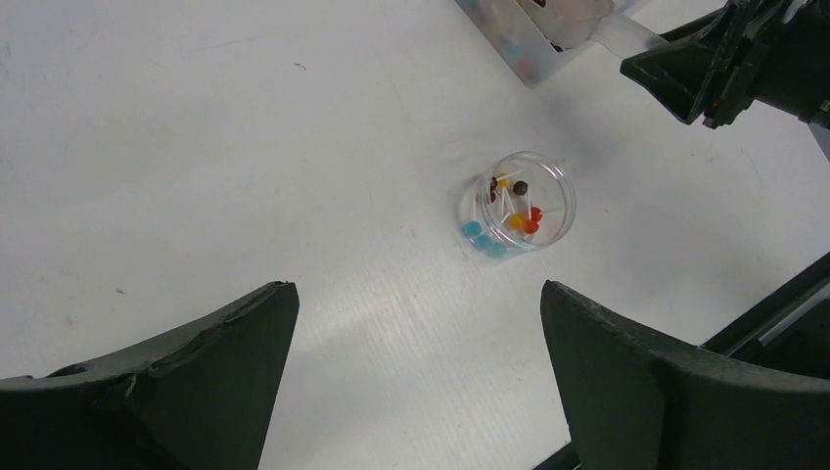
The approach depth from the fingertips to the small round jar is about 194 mm.
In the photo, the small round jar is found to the right of the gripper.
